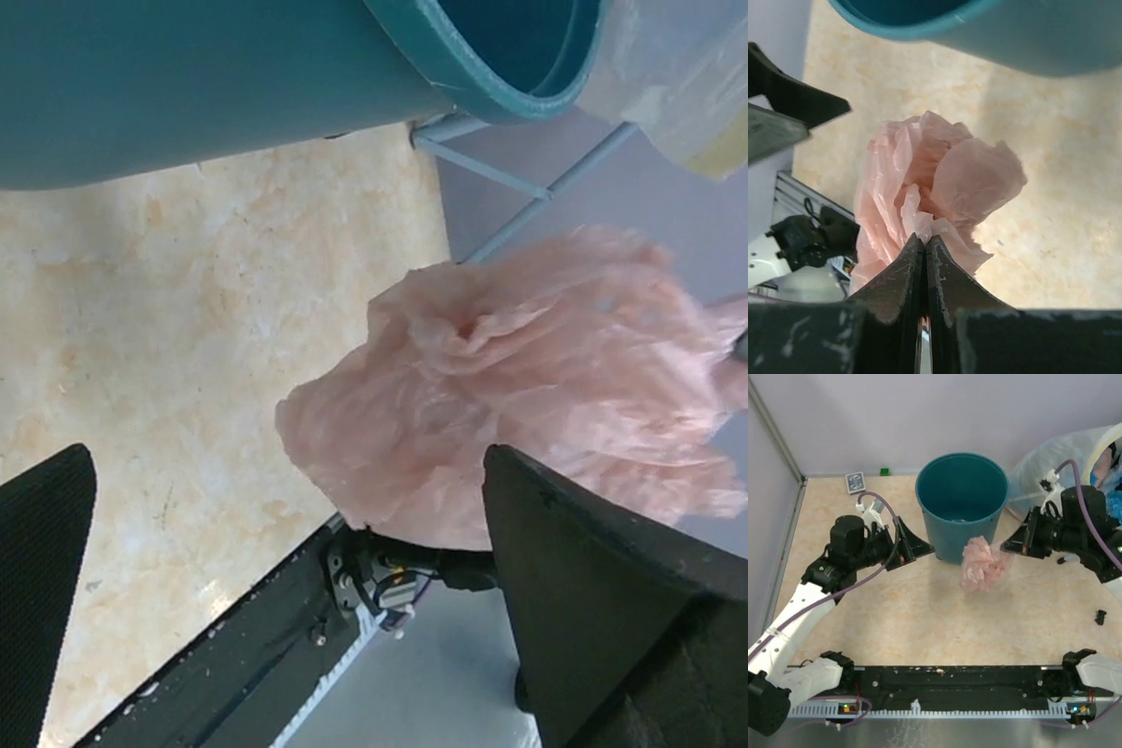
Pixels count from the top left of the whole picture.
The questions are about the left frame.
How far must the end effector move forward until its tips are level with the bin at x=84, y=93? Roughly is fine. approximately 11 cm
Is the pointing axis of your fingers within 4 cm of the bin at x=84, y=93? no
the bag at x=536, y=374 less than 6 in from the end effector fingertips yes
